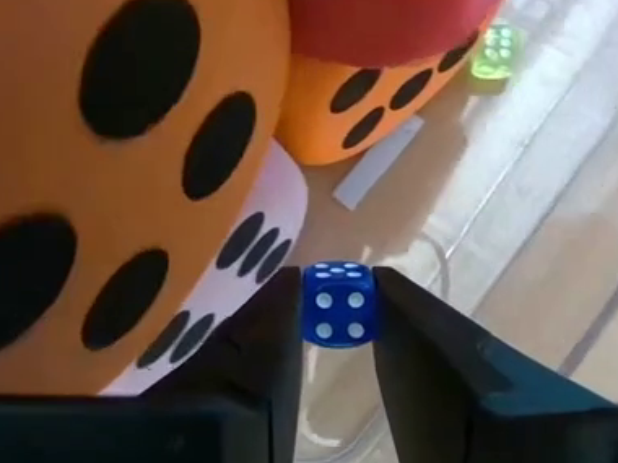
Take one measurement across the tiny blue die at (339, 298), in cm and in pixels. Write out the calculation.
True size ≈ 1.6 cm
Edge pixels: (339, 262), (339, 346)
Size in the image = 346 - 262 = 84 px
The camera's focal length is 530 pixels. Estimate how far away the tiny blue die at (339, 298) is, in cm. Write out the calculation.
Distance from the camera = focal length * true size / size in the image = 530 * 1.6 / 84 = 10.1 cm
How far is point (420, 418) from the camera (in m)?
0.076
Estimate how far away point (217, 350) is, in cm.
7.0
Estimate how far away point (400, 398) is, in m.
0.085
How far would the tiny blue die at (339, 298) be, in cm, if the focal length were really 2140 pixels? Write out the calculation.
Distance from the camera = focal length * true size / size in the image = 2140 * 1.6 / 84 = 40.8 cm
